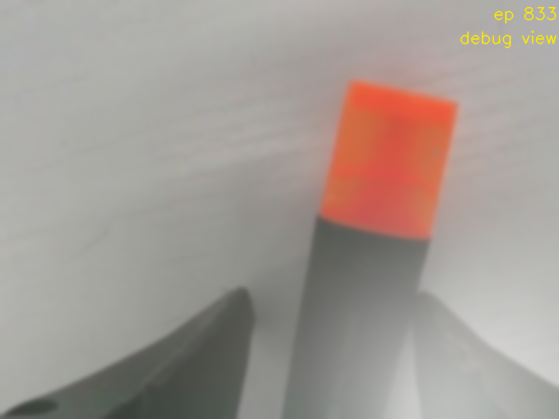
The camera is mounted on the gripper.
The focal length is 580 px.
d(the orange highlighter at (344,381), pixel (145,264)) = 5.9 centimetres.
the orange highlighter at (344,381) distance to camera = 13.5 centimetres.
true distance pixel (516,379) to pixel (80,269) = 11.3 centimetres.
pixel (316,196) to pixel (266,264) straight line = 2.2 centimetres.
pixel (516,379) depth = 8.4 centimetres.
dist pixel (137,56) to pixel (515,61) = 9.2 centimetres.
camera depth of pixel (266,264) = 15.0 centimetres.
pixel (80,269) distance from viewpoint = 15.5 centimetres.
